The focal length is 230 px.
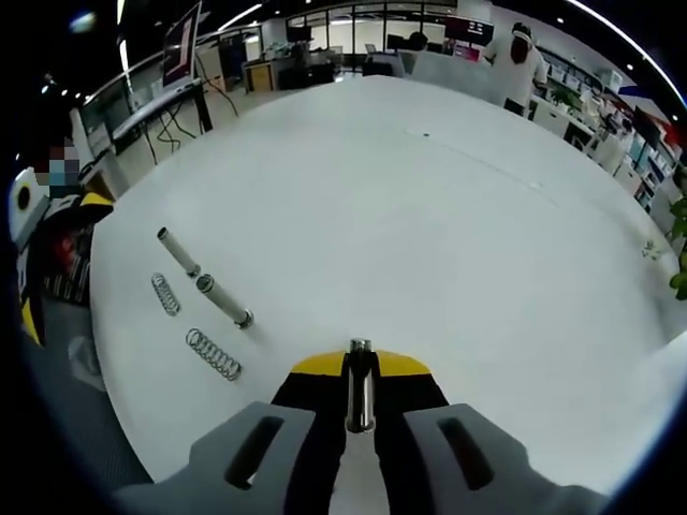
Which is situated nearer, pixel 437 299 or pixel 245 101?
pixel 437 299

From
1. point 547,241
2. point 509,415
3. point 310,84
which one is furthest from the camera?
point 310,84

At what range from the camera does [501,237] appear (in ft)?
0.66

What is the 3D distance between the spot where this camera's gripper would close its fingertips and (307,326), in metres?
0.05

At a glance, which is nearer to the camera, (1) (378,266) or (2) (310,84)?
(1) (378,266)

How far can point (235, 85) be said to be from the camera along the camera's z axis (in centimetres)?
361.4

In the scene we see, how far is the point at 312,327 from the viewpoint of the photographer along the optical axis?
0.15 metres

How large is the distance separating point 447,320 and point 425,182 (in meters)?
0.17

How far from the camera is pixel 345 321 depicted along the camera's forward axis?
0.513ft

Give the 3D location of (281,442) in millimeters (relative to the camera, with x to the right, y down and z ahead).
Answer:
(-19, 50, 42)

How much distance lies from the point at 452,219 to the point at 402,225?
0.186ft

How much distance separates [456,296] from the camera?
16.5 cm

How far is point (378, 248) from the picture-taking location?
0.20 m

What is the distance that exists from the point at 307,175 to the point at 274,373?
0.23 meters

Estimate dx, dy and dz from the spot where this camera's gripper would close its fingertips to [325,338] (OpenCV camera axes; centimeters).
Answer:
(-2.3, -0.3, 2.3)

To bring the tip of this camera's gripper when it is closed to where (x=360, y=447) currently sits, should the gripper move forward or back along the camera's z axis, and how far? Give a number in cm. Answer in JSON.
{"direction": "back", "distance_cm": 2.5}

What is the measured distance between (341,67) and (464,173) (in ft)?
17.56

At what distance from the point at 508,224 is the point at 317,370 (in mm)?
245

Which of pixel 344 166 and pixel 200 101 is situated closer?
pixel 344 166

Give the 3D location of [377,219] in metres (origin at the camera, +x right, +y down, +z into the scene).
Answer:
(0.024, -0.033, 0.219)

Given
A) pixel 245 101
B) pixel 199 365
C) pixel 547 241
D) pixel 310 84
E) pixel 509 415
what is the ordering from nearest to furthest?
pixel 509 415 < pixel 199 365 < pixel 547 241 < pixel 245 101 < pixel 310 84

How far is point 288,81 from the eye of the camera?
3.69m

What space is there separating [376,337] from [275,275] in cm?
9.6

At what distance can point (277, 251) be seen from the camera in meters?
0.20

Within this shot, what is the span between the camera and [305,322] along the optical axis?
0.513 feet

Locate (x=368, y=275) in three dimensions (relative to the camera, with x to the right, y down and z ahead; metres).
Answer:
(0.013, 0.017, 0.180)

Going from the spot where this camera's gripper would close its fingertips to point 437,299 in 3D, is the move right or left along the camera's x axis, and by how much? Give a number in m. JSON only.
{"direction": "right", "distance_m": 0.061}
